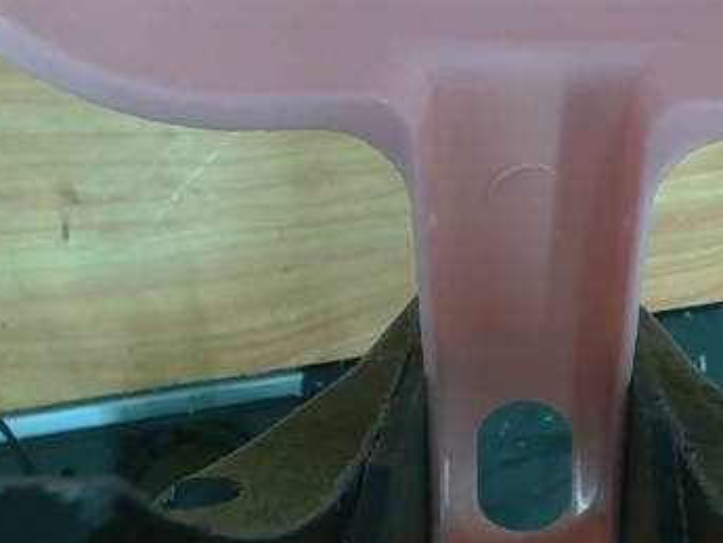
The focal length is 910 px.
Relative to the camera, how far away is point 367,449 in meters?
0.091

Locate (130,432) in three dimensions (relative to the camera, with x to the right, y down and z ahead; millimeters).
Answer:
(-94, 67, 414)

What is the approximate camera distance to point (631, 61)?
0.302 ft

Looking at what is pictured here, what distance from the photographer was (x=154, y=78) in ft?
0.318

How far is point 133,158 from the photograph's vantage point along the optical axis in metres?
0.379

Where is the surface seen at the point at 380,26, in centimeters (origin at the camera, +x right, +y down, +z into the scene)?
(0.2, -2.8, 10.2)

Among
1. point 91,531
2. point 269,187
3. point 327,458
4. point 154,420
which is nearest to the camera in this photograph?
point 91,531

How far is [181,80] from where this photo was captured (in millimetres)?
97

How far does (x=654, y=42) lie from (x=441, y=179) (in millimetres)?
28

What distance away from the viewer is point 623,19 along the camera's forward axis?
99 mm

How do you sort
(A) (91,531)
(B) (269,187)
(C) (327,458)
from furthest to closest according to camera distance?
(B) (269,187) > (C) (327,458) > (A) (91,531)

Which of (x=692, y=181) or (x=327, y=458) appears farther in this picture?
(x=692, y=181)

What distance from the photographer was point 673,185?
396 mm

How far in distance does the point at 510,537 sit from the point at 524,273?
0.037m

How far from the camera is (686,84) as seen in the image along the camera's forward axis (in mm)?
89

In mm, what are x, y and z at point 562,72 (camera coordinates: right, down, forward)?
(21, -21, 92)

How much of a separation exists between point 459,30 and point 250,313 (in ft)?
1.027

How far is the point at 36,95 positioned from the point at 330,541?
0.327 meters

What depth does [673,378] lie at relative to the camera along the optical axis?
4.17 inches

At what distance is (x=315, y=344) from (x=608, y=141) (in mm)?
324

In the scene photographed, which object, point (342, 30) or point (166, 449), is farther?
point (166, 449)
